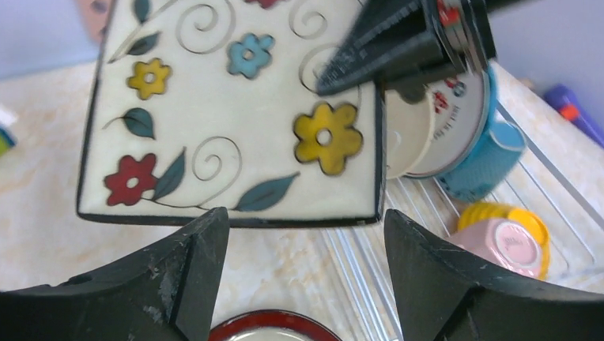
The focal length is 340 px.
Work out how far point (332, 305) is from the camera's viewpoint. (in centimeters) 39.0 cm
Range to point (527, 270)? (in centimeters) 30.7 cm
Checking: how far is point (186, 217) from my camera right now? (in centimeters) 21.6 cm
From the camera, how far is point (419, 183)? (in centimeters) 51.9 cm
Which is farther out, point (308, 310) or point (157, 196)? Point (308, 310)
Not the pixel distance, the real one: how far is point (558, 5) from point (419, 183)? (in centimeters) 52.9 cm
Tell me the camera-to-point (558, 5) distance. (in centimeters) 69.4 cm
